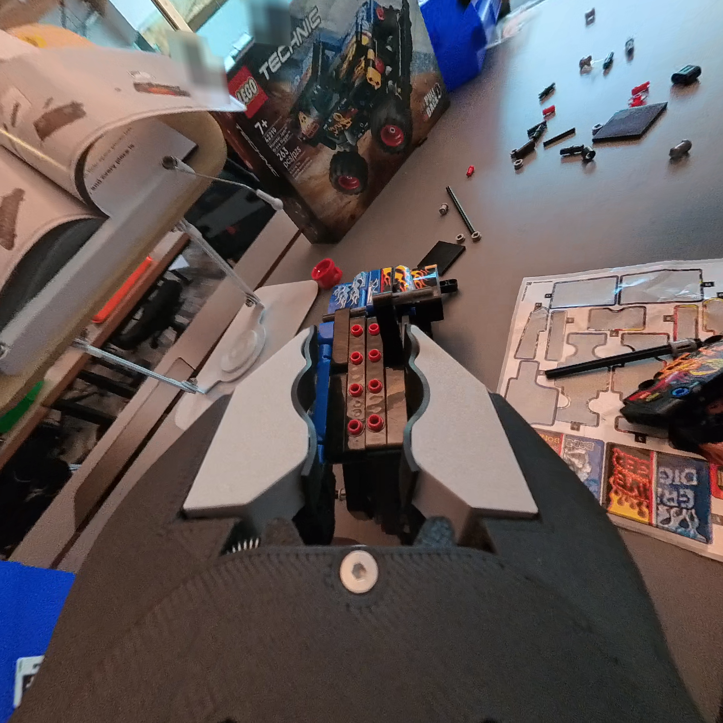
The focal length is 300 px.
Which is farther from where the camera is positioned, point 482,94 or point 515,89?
point 482,94

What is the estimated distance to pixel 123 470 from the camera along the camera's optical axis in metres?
0.422

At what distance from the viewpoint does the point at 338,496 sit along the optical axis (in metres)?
0.203

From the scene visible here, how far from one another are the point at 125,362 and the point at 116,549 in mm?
309

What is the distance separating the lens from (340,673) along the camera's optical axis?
4.0 centimetres

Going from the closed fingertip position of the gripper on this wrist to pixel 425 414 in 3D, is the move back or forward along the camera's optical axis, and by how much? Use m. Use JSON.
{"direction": "back", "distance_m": 0.067}

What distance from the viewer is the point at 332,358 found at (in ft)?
0.439

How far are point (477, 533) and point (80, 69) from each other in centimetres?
38.1

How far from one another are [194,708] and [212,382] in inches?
15.31

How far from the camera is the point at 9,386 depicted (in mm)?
228

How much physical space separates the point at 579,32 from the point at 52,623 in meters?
0.806

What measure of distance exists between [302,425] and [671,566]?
0.492ft

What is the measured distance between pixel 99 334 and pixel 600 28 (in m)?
1.720

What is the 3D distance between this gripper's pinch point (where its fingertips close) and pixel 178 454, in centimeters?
9.8

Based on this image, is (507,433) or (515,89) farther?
(515,89)

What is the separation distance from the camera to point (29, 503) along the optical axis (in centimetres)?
140.7

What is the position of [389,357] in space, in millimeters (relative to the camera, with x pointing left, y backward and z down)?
(-12, -129, -2)

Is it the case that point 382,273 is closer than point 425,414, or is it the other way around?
point 425,414

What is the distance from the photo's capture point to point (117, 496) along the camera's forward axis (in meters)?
0.387

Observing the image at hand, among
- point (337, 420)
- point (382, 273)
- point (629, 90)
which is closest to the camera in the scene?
point (337, 420)

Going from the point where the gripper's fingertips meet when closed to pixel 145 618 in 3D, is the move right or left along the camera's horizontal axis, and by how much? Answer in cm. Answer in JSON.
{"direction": "left", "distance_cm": 3.2}

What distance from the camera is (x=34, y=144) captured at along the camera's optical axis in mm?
214

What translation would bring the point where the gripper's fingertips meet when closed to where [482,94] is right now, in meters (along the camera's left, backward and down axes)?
(-0.156, -0.240, -0.329)

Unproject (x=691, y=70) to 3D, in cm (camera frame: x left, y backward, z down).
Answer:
(-23.5, -21.6, -20.7)

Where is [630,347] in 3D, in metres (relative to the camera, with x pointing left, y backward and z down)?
(-0.140, -0.158, -0.007)

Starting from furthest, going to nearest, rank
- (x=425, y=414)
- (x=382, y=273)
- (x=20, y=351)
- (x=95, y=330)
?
(x=95, y=330) > (x=20, y=351) > (x=382, y=273) > (x=425, y=414)

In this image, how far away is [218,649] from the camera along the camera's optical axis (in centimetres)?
4.1
